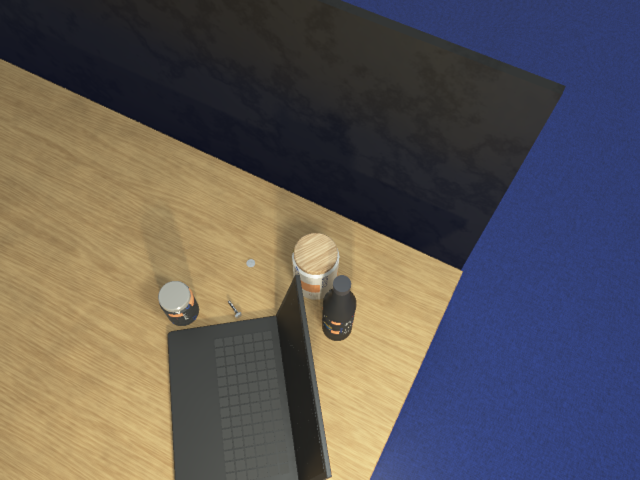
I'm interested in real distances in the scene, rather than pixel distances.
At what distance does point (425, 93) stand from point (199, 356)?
656mm

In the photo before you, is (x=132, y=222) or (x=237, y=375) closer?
(x=237, y=375)

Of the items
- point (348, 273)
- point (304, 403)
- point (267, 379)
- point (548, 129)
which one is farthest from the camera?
point (548, 129)

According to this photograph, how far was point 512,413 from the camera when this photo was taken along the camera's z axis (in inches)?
67.46

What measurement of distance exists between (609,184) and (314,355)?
1.422 meters

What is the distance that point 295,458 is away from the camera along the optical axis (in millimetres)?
1057

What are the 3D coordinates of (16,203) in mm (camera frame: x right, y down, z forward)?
(-662, -80, 1291)

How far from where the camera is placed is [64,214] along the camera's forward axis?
50.42 inches

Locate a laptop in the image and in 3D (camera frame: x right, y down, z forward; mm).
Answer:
(248, 399), at (-133, 296, 1101)

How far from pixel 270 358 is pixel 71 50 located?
1074 millimetres

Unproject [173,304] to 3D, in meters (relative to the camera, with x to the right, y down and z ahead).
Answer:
(-0.270, 0.119, 1.093)

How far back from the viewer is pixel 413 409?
171.5cm

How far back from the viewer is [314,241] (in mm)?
1104

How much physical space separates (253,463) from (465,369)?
2.968ft

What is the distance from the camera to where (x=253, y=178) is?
1325mm

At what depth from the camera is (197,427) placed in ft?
3.539

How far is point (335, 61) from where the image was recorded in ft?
3.763

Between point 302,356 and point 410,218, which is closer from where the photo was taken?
point 302,356
